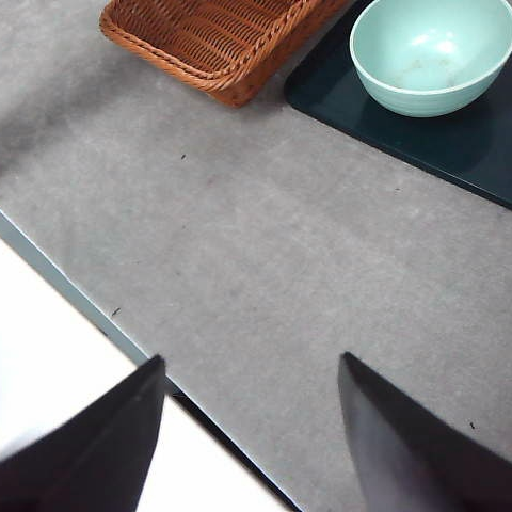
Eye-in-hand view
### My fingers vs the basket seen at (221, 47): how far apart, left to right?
2.8 centimeters to the left

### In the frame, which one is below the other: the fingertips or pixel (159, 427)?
pixel (159, 427)

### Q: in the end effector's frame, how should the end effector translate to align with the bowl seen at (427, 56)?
15.4 centimeters to the right, 8.1 centimeters up

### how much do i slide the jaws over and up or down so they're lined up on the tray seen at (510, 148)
19.8 centimeters to the right, 1.4 centimeters up

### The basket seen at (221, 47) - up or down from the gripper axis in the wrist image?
up

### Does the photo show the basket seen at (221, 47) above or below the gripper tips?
above

